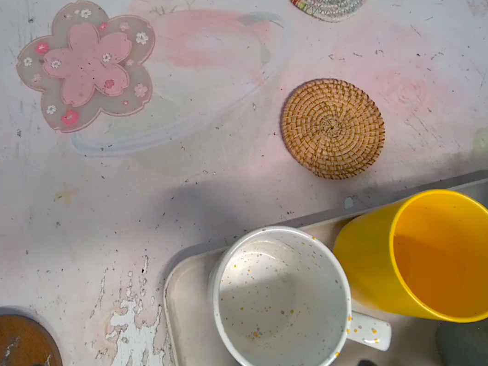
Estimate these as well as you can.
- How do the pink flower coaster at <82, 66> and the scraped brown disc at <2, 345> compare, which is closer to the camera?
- the scraped brown disc
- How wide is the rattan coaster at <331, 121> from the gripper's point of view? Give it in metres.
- around 0.107 m
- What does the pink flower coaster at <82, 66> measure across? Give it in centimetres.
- around 15.0 cm
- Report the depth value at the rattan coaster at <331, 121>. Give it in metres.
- around 0.329 m
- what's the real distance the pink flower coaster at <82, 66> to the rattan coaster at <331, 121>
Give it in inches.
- around 10.9 in
